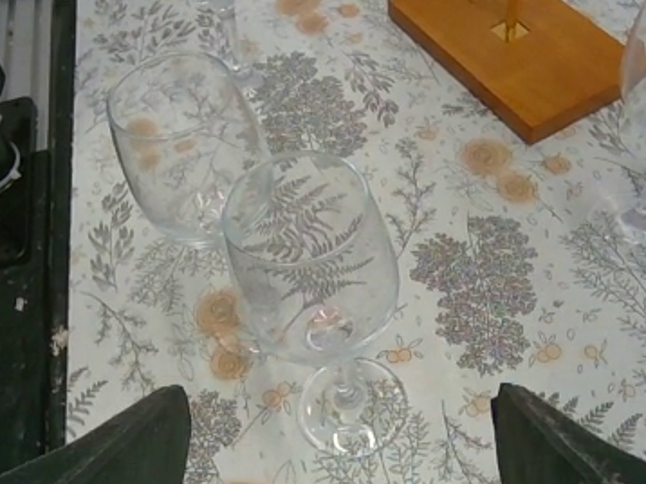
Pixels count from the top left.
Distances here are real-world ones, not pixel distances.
Point (114, 363) and point (401, 53) are 37 cm apart.
Between point (401, 53) and point (307, 483), the one that lies farther from the camera is point (401, 53).
Point (437, 226) is at a depth of 53 cm.
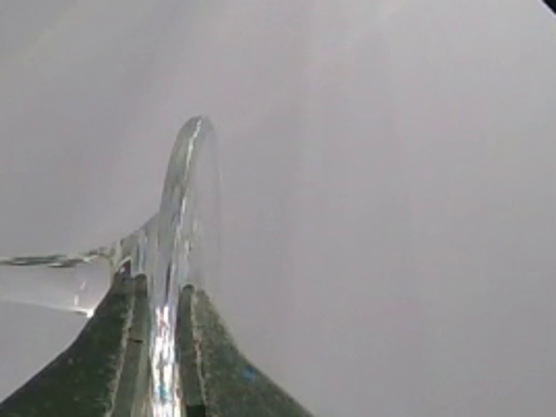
Point (364, 293) and point (245, 210) are 15 cm apart.
Point (445, 158) is at a depth of 85 cm.
